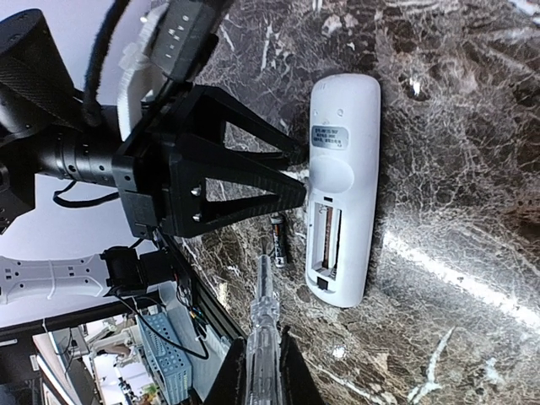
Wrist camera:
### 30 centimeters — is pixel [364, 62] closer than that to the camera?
Yep.

